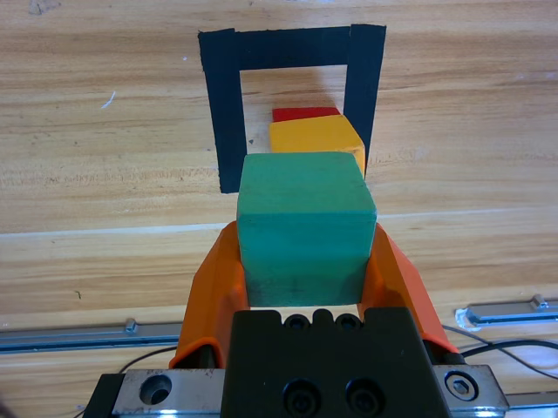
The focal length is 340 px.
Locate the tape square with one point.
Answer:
[227, 104]

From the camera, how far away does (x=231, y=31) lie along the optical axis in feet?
0.605

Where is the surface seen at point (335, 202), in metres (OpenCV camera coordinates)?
(0.017, -0.003, 0.101)

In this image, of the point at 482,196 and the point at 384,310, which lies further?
the point at 482,196

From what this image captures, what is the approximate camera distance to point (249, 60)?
0.634 ft

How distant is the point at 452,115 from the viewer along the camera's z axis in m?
0.218

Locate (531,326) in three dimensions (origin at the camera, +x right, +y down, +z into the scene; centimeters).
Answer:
(26.6, 12.1, 35.6)

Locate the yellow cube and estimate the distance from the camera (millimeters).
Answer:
(314,136), 155 millimeters

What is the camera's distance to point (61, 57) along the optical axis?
0.615 ft

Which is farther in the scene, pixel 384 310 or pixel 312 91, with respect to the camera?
pixel 312 91

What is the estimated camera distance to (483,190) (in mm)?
253

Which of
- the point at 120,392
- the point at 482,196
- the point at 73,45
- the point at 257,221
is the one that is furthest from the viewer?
the point at 482,196

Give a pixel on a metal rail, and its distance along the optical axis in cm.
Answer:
(506, 313), 32.2 cm

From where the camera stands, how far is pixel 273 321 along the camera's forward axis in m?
0.077

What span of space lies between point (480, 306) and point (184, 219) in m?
0.292

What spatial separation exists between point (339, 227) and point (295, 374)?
0.151 ft

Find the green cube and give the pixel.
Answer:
(304, 225)

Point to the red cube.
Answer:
(304, 113)

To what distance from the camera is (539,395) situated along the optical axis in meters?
0.449

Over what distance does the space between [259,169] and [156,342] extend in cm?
26.7

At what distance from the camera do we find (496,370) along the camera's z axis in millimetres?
407

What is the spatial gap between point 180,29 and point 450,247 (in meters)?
0.256
